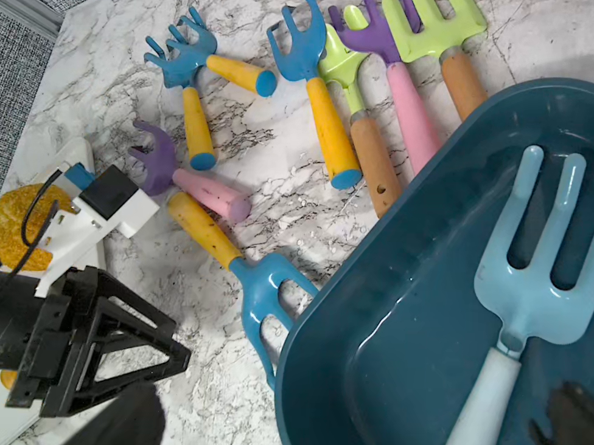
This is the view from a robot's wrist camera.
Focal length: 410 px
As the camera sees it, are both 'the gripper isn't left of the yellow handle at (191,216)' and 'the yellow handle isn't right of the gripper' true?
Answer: yes
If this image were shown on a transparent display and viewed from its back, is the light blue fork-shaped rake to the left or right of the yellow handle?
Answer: left
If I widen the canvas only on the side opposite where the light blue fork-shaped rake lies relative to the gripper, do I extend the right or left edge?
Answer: left
